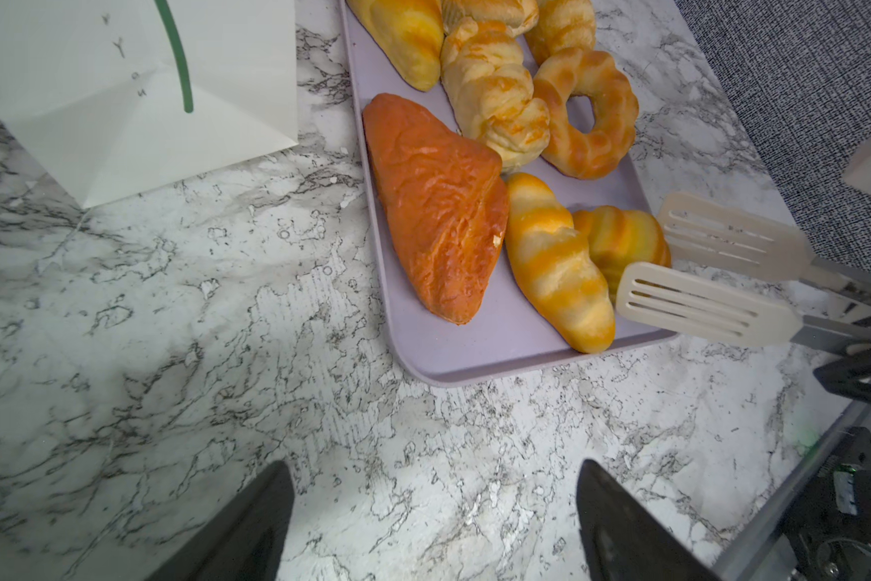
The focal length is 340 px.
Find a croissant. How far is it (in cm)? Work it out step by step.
Position in the image: (499, 113)
Opposite edges: (460, 21), (524, 163)
Span in pixels = √((524 − 460)² + (163 − 21)²) = 156 px
Physical span ≈ 11.0 cm
Depth = focal length × physical span / span in pixels = 340 × 11.0 / 156 = 24.0 cm
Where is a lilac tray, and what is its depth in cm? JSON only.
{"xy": [509, 342], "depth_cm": 22.8}
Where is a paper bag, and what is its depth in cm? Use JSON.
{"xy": [136, 75], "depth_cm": 13.2}
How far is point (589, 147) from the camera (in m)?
0.284
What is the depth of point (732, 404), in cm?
30.3
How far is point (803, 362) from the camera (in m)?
0.371
